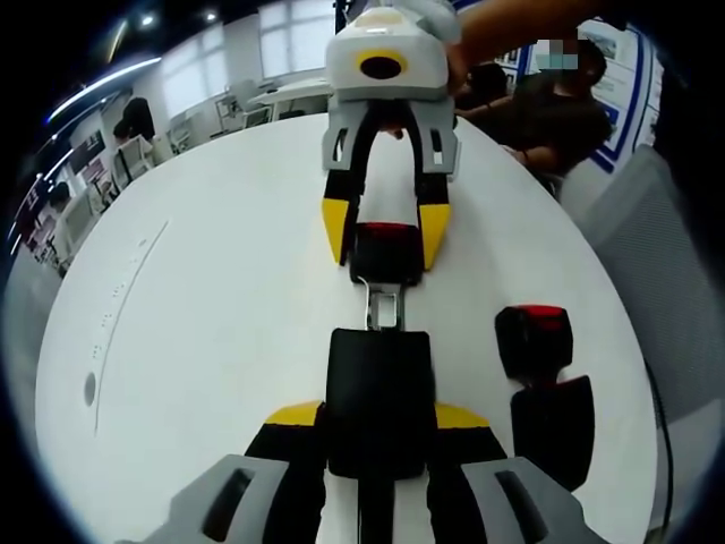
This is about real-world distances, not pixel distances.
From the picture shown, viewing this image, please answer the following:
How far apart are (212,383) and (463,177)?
337 millimetres

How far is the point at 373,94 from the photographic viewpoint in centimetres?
12.6

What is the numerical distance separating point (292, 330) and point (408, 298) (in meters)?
0.081

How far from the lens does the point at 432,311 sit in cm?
15.7

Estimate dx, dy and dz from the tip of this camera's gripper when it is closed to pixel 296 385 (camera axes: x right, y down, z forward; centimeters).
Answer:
(-4.8, -0.1, 1.3)

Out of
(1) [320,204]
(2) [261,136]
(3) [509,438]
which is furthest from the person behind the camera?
(2) [261,136]

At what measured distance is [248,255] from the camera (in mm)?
190

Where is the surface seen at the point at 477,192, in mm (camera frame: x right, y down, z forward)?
(125, -114, 248)

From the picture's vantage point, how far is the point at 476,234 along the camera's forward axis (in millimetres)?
203

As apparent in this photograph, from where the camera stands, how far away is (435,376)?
0.431 ft

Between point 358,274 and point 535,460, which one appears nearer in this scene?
point 535,460

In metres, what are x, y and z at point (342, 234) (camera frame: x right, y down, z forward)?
(-0.021, -0.039, 0.167)

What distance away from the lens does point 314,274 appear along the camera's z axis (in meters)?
0.176

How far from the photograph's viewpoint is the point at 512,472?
0.152 feet

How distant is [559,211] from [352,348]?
325mm

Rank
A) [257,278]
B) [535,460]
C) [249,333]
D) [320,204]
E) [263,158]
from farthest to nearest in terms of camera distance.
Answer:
[263,158] > [320,204] > [257,278] > [249,333] > [535,460]

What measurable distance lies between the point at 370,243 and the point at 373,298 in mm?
38

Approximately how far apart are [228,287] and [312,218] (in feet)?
0.328

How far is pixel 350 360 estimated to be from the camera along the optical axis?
105 mm

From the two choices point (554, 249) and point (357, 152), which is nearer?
point (357, 152)

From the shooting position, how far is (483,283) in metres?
0.170

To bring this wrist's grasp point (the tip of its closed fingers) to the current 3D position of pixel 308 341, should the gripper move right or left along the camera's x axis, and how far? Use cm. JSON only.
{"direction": "left", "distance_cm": 4.4}

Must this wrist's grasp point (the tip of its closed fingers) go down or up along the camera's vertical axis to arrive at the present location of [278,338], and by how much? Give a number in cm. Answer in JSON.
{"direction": "up", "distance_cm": 2.6}

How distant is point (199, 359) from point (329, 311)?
0.104 m

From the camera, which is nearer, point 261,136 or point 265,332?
point 265,332

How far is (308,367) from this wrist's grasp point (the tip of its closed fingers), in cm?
4.7

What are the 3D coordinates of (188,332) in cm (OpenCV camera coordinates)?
(-14.5, 3.5, 14.6)
